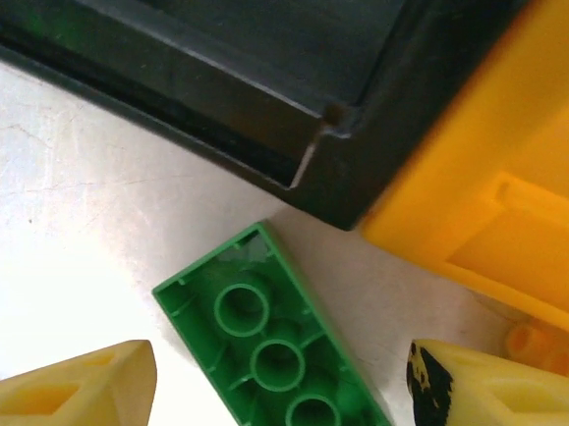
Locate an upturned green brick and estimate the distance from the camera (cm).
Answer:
[277,356], 9.7 cm

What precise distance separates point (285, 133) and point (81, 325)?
9.3 cm

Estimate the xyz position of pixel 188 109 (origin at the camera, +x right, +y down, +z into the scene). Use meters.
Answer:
(-0.019, -0.021, 0.077)

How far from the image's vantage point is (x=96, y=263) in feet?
0.380

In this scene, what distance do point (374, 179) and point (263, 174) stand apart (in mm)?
23

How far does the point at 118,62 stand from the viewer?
7.4cm

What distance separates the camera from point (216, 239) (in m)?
0.114

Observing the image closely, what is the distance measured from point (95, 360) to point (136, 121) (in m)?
0.051

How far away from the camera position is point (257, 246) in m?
0.097

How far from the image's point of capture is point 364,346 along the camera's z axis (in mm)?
113

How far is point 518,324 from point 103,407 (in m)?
0.107

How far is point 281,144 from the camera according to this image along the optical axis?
0.073 meters

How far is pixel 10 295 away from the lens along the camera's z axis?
0.385ft

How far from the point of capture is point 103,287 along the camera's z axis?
0.116m

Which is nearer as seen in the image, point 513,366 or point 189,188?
point 513,366

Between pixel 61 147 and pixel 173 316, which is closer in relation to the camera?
pixel 173 316

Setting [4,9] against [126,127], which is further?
[126,127]

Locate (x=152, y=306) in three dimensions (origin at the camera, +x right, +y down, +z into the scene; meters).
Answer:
(-0.040, 0.028, 0.116)
